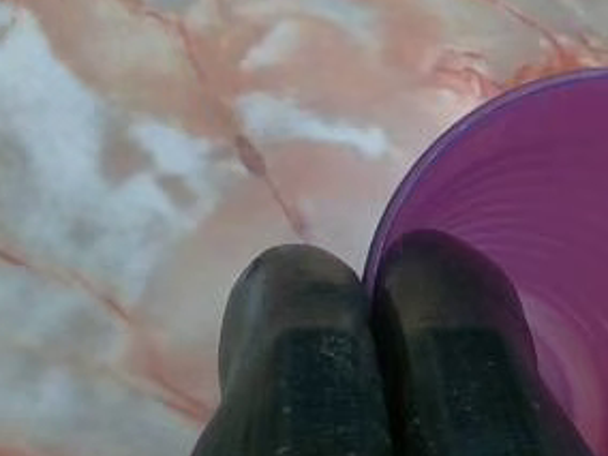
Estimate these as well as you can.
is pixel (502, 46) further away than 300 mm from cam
no
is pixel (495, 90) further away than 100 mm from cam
yes
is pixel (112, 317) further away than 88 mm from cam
yes
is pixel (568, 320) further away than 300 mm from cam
no
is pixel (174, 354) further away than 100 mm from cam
yes
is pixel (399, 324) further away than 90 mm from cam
no
